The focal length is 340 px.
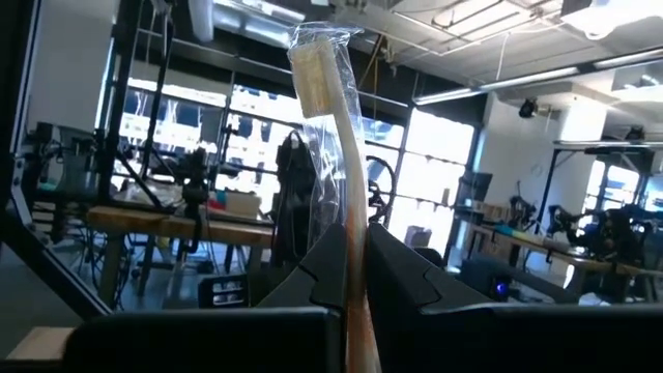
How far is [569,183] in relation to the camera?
13.828 feet

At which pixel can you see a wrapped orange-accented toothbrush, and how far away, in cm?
[334,136], 12.3 cm

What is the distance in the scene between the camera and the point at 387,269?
74 mm

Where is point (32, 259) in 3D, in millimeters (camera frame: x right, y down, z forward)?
(-339, 87, 381)

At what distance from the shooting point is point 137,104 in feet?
11.148

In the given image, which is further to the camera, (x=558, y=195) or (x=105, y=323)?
(x=558, y=195)

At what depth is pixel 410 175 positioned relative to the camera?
4982mm

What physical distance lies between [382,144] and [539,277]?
260.7 cm

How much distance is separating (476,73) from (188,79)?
3.815 metres

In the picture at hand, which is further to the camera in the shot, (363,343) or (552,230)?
(552,230)

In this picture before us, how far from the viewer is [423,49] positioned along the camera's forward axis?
445.7cm

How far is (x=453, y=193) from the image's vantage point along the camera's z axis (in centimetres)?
447.7

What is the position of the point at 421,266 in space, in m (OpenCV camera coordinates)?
(0.020, 0.019, 0.075)

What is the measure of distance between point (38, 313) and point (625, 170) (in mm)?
5768

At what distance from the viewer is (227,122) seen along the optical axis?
156.73 inches

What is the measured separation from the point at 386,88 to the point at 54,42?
3.803 m

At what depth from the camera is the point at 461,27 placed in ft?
12.704

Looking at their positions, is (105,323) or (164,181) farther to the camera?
(164,181)
